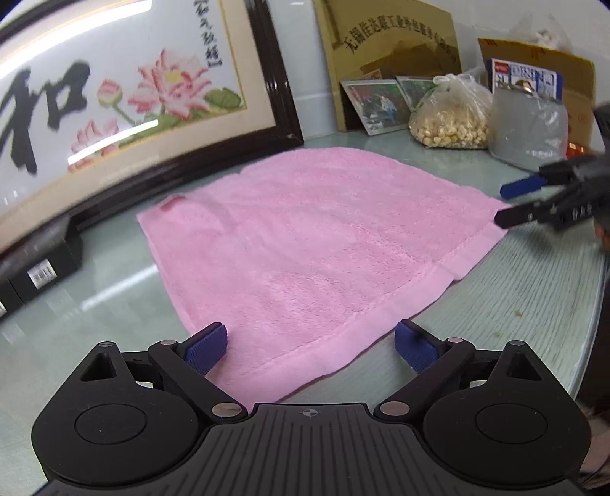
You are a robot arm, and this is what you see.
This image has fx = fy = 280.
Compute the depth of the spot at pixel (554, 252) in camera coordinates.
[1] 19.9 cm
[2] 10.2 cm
1
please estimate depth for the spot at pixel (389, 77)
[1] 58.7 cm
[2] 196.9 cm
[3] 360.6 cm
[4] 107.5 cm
1
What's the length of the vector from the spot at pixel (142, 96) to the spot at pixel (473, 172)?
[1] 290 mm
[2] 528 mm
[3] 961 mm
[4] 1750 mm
2
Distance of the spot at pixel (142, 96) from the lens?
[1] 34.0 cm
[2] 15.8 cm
1
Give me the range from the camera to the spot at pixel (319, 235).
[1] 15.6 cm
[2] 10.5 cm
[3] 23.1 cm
3
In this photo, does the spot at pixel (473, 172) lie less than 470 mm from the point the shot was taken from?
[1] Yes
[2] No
1
